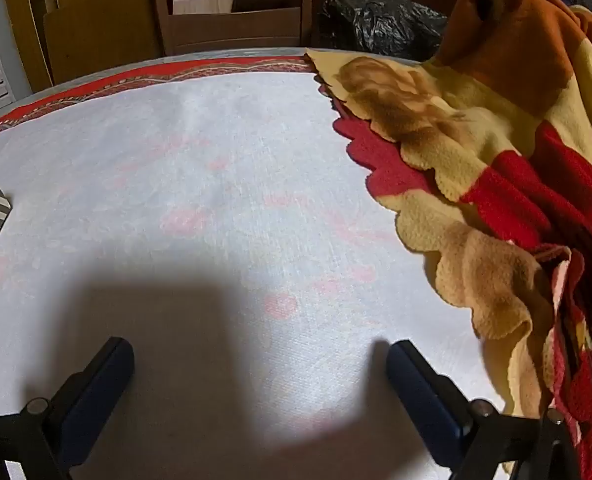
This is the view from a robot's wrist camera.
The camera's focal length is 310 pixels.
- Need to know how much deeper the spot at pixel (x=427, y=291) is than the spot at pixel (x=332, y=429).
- 4.3 cm
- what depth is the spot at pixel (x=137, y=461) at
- 7.7 cm
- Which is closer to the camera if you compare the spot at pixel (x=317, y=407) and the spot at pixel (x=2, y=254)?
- the spot at pixel (x=317, y=407)
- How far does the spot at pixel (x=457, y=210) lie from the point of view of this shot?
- 17.3 cm
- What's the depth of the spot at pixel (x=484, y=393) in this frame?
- 10.6 cm
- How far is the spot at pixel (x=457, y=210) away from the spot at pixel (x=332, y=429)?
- 14.7 cm
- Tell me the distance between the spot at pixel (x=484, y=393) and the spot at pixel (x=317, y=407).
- 8.0 cm
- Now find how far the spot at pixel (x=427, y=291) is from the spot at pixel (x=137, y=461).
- 14.7 cm
